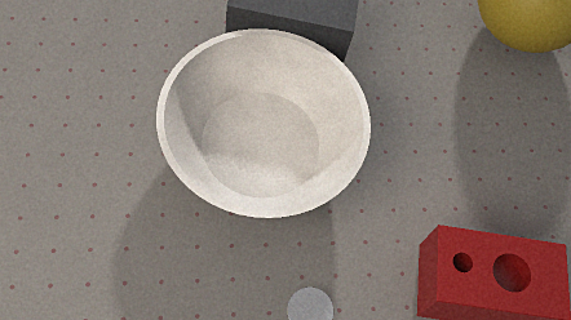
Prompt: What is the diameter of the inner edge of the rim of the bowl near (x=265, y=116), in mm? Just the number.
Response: 95

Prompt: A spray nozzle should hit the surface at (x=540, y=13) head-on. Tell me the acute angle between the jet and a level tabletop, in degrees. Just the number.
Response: 27

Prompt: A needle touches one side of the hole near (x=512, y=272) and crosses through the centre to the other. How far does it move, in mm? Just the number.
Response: 18

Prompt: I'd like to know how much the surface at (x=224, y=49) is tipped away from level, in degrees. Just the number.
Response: 66

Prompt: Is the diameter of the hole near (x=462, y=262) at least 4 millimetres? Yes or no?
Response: yes

